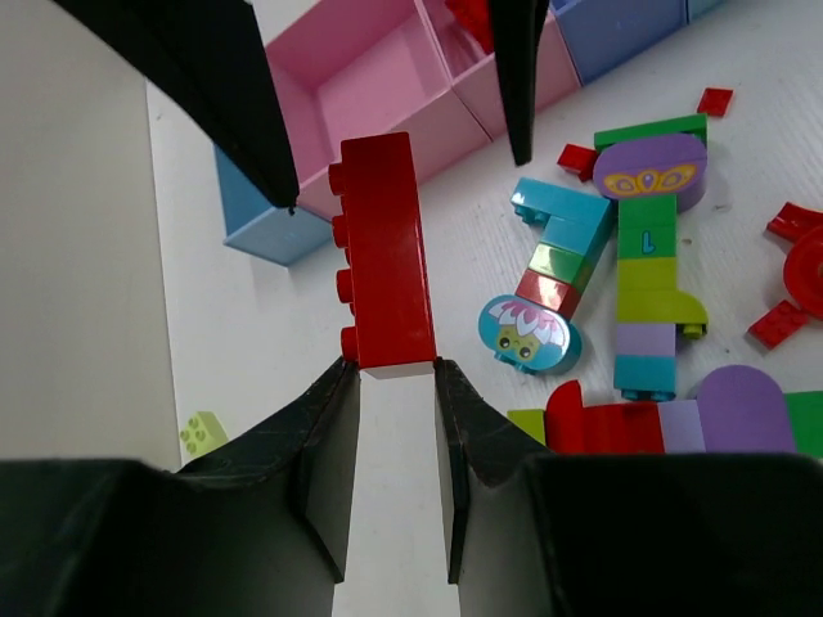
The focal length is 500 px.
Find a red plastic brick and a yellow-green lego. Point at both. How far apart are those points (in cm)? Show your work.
Red plastic brick: pixel (383, 286), depth ≈ 12.8 cm
Yellow-green lego: pixel (203, 436), depth ≈ 46.6 cm
Difference in the image plane ≈ 22.4 cm
Depth difference = 46.6 - 12.8 = 33.8 cm
Straight-line distance = √(difference in the image plane² + depth difference²) = √(22.4² + 33.8²) = 40.5 cm
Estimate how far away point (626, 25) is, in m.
0.32
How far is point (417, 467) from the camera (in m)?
0.37
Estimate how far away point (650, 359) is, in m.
0.28
